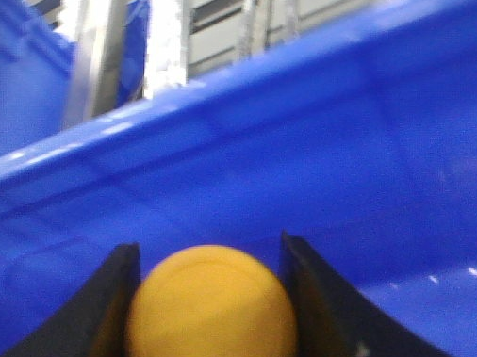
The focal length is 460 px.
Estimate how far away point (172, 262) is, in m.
0.103
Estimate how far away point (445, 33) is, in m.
0.178
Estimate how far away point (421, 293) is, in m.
0.264
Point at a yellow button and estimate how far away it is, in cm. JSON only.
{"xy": [213, 319], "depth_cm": 9.4}
